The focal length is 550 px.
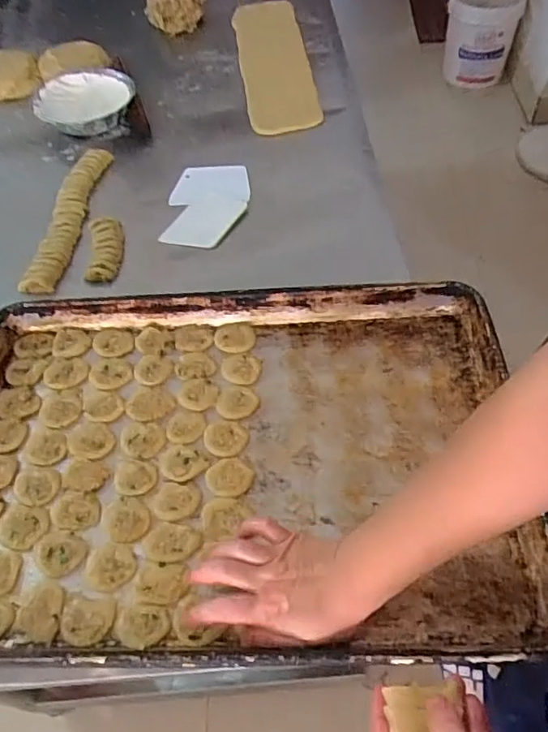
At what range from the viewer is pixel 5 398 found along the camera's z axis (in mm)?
617

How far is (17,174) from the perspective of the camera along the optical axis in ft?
2.90

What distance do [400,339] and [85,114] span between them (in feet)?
2.10

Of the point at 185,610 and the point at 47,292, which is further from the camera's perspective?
the point at 47,292

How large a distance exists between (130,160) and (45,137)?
5.67 inches

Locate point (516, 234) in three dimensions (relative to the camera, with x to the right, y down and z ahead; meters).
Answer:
(0.759, -0.409, 1.718)

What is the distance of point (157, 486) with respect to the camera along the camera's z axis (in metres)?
0.56

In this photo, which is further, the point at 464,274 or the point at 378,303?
the point at 464,274

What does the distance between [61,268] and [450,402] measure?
541mm

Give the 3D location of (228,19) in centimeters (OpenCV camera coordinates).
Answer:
(-8.9, -67.3, 106.9)

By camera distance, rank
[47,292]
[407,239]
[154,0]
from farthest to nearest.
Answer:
[407,239]
[154,0]
[47,292]

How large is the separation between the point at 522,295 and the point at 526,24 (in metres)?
1.23

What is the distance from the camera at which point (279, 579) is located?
0.46 meters

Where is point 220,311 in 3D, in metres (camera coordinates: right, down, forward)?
(-0.064, -0.066, 0.662)

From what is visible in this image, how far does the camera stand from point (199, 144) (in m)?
0.91

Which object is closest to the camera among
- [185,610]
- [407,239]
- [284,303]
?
[185,610]

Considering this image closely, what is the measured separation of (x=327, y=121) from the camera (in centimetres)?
92.6

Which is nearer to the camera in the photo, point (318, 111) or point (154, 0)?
point (318, 111)

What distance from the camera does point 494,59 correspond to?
2.15 meters

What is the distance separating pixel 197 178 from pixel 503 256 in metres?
1.17

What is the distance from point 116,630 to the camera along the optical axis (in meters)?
0.48

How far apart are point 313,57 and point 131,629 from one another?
0.97 metres

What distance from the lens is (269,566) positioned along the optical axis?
0.46 m
